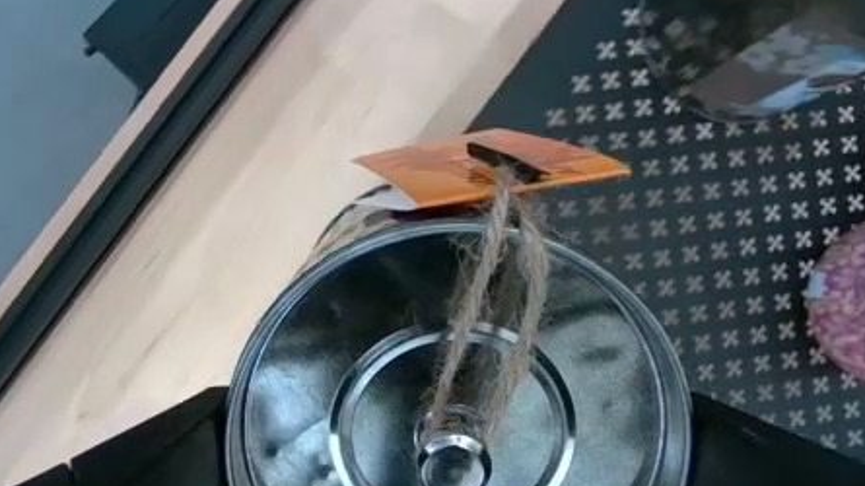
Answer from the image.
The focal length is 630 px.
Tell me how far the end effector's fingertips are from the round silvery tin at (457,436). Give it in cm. approx. 1.6 centimeters
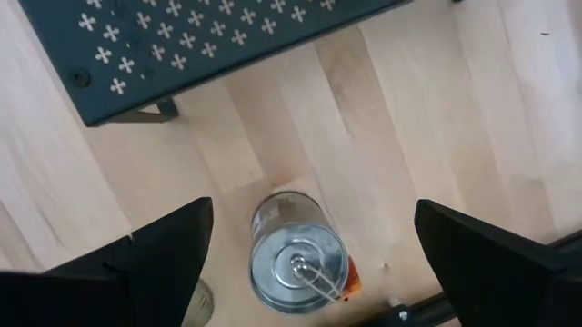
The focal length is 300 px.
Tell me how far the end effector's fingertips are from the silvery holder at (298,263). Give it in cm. approx. 12.4 centimeters
